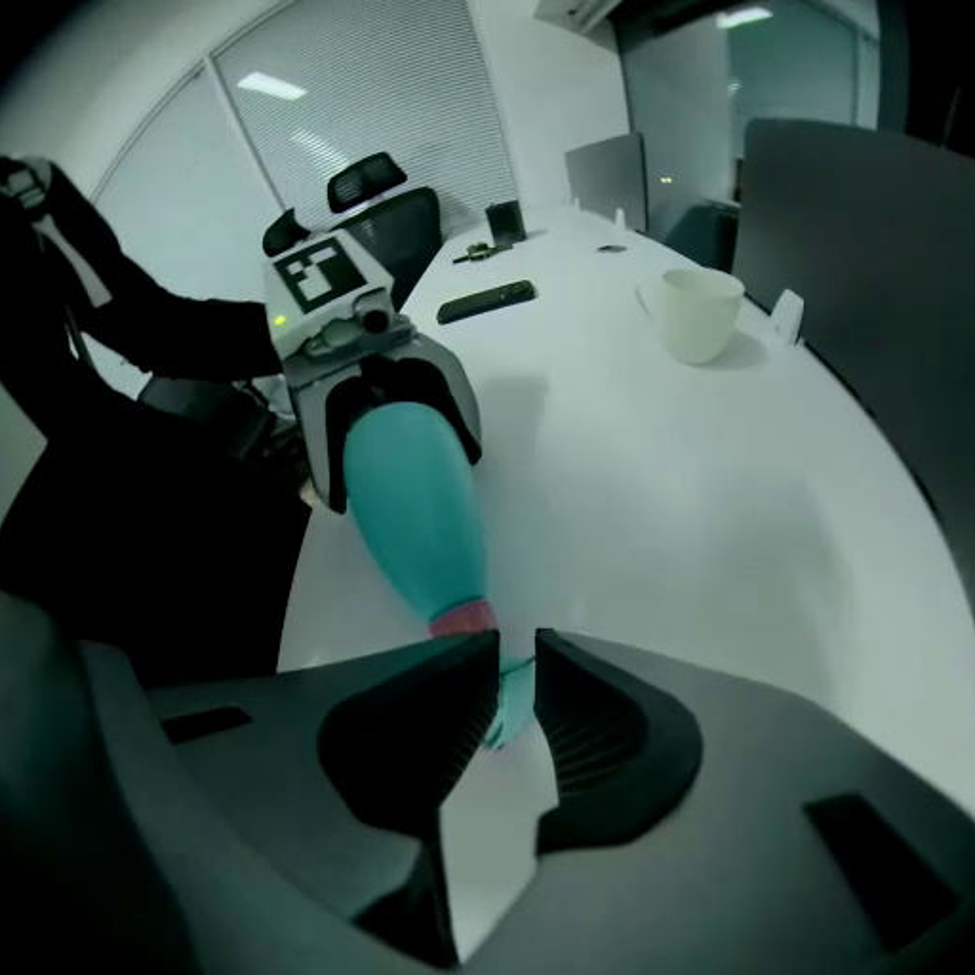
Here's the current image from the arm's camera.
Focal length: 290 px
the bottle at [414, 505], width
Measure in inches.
3.0
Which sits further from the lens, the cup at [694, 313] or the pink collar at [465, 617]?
cup
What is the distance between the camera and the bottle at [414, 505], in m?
0.155
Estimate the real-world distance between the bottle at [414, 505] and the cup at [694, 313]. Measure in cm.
28.1
